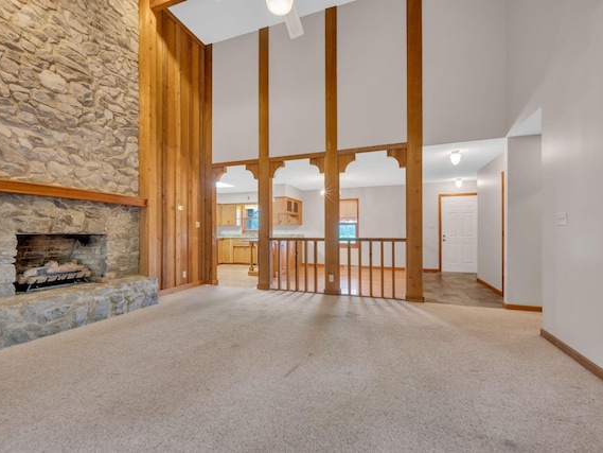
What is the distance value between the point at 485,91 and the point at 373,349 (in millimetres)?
3584

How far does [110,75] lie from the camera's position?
11.9 ft

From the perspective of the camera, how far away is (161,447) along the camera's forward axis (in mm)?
1273

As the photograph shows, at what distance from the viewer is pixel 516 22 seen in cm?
331

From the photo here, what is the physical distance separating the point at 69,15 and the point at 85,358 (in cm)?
381

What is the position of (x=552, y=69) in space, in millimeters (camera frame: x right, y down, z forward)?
(2326, -1454, 2579)

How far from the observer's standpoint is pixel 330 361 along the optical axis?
2128 millimetres

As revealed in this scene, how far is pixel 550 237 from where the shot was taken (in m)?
2.58

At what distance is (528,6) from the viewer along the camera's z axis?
10.0ft

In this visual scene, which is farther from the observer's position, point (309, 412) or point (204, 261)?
point (204, 261)

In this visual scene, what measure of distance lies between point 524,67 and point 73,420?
16.3ft

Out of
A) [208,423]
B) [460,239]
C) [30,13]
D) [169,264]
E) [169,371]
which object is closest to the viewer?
[208,423]

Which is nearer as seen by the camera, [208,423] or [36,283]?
[208,423]

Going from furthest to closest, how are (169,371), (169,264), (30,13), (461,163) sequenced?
(461,163) > (169,264) > (30,13) > (169,371)

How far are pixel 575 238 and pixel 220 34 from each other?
573 cm

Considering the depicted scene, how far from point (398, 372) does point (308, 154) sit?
338 centimetres

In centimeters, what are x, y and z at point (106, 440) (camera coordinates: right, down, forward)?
(-93, 102, 131)

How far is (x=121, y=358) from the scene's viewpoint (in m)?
2.18

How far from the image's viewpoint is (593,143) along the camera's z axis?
2.02 metres

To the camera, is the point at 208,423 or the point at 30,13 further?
the point at 30,13

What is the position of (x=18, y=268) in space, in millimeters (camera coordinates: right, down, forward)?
(-3147, 471, 3030)

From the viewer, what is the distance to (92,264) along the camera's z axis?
3625 millimetres

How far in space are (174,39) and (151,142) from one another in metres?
1.93
